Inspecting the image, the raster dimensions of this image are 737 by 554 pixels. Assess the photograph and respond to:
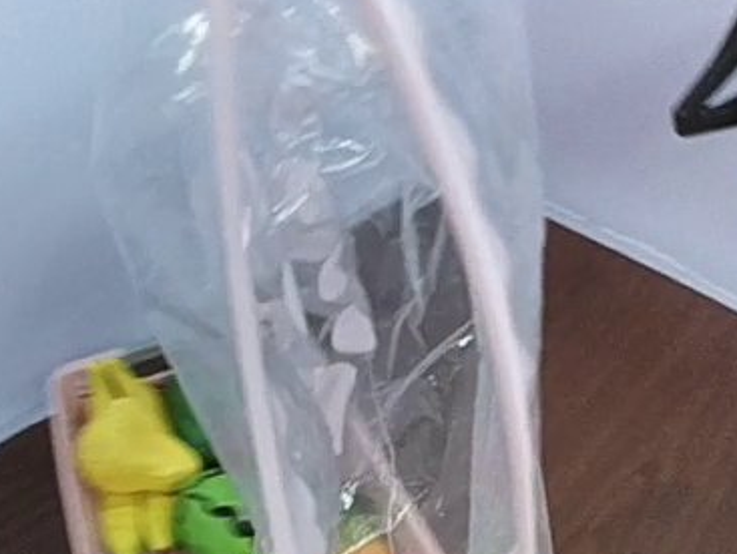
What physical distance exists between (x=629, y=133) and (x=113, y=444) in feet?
2.04

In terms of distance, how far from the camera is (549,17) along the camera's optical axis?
72.2 centimetres

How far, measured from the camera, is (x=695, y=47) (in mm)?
616

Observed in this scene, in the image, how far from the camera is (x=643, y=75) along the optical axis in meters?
0.68

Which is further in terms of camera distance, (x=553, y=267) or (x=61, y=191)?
(x=553, y=267)

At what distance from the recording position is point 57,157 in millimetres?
509

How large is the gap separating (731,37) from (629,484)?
14.56 inches

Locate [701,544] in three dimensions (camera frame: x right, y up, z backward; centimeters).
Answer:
(26.4, -20.8, -46.0)

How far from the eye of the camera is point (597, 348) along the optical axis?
2.059ft

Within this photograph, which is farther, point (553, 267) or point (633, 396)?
point (553, 267)

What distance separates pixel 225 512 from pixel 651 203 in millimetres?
586

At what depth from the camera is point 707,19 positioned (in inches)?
23.29

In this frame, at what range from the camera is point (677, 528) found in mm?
473

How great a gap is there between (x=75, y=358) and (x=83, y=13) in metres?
0.33

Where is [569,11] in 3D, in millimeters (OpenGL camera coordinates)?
(232, 295, -702)

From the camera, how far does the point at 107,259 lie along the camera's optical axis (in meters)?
0.59

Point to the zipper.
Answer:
(219,151)

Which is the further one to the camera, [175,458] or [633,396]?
[633,396]
